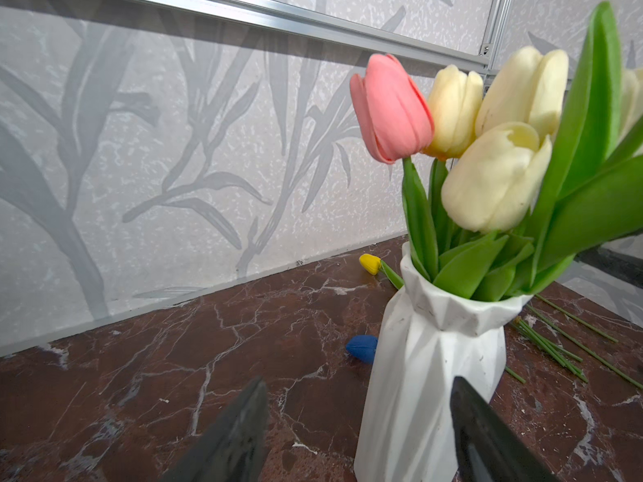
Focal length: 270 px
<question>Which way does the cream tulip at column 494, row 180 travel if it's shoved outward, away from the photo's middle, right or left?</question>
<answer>right</answer>
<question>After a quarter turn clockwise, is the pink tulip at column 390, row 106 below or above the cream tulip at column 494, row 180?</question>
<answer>above</answer>
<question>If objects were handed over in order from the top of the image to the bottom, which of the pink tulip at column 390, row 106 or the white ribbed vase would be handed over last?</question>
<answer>the white ribbed vase</answer>
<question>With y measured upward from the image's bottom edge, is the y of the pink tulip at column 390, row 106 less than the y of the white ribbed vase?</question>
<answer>no</answer>
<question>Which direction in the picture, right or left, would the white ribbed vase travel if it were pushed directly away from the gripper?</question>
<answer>right</answer>
